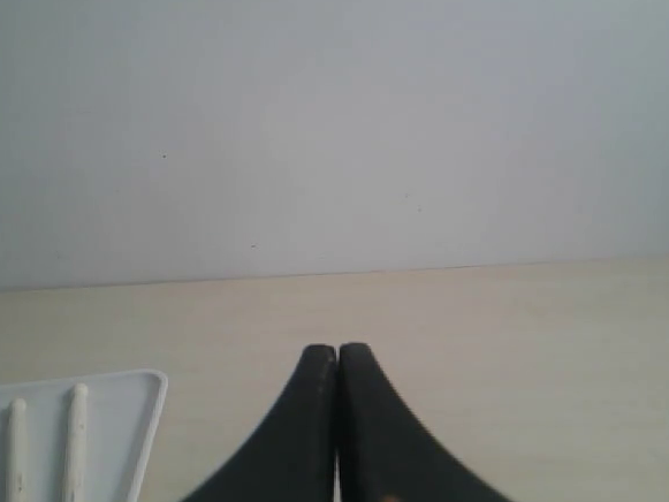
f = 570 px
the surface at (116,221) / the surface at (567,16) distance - 55.6 cm
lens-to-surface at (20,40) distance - 59.3 cm
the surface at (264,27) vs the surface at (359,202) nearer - The surface at (264,27)
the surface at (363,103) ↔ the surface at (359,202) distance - 11.9 cm
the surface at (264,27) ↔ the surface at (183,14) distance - 8.3 cm
